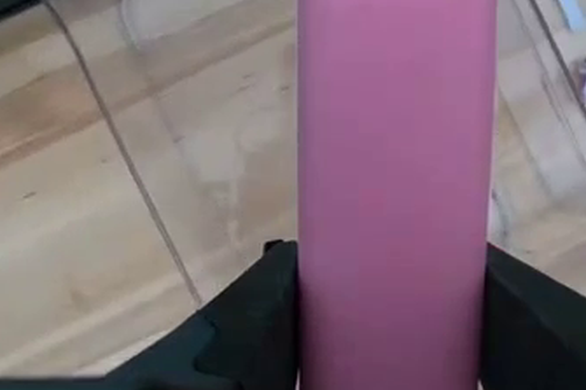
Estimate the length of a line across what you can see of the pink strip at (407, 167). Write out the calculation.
Real size ≈ 2.8 cm
Opposite edges: (299, 167), (488, 167)
Size in the image = 488 - 299 = 189 px
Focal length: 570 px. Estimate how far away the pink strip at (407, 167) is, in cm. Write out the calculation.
Distance = focal length × real size / size in the image = 570 × 2.8 / 189 = 8.4 cm
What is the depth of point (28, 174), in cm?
28.8
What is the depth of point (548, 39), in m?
0.32
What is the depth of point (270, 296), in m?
0.08
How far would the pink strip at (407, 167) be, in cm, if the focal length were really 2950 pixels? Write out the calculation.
Distance = focal length × real size / size in the image = 2950 × 2.8 / 189 = 43.7 cm
